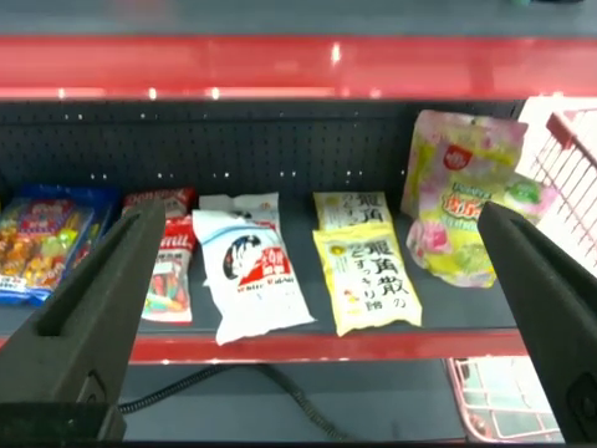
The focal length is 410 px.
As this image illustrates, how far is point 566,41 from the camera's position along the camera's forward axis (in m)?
0.282

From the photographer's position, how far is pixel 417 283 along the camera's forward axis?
608 mm

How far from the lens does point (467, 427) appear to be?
805 mm

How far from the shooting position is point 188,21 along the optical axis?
0.903 ft

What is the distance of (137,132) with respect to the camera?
24.39 inches

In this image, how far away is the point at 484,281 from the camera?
1.969ft

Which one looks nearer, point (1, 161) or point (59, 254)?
point (59, 254)

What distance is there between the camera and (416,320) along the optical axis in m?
0.551

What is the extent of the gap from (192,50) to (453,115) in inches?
17.13

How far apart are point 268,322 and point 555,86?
388mm

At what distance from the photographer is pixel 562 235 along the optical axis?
1.909ft

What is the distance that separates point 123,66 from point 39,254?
0.422 meters

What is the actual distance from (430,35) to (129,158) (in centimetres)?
51.9

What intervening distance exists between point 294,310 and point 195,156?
29.4 cm

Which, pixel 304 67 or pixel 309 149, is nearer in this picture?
pixel 304 67

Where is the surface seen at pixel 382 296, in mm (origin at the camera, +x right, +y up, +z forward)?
(115, -99, 559)

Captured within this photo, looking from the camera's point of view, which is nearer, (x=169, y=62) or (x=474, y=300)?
(x=169, y=62)

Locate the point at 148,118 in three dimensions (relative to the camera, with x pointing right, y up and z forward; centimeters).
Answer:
(-21.9, 15.4, 60.3)

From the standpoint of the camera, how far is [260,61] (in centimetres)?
27.4

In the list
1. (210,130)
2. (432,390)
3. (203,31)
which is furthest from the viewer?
(432,390)

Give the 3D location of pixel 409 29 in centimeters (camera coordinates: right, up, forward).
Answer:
(7.5, 13.1, 27.8)

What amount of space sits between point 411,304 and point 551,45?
361mm

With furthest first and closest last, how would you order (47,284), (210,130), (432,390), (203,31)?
(432,390) > (210,130) > (47,284) > (203,31)
